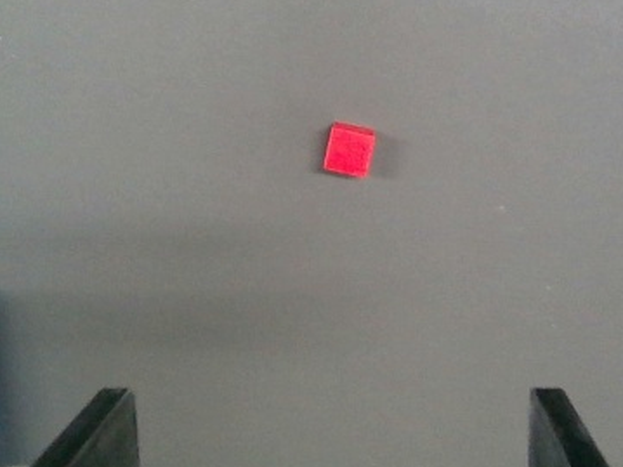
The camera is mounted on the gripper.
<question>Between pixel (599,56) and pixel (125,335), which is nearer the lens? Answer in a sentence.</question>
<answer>Pixel (599,56) is in front.</answer>
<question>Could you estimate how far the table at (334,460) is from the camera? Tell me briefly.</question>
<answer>0.673 metres or so.</answer>
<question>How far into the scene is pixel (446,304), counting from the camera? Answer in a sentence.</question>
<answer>The camera is 0.622 metres from pixel (446,304).</answer>
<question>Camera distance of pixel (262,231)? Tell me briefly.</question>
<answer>0.612 metres from the camera.</answer>
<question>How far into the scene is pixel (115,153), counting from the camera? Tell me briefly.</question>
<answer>0.599 metres, roughly.</answer>
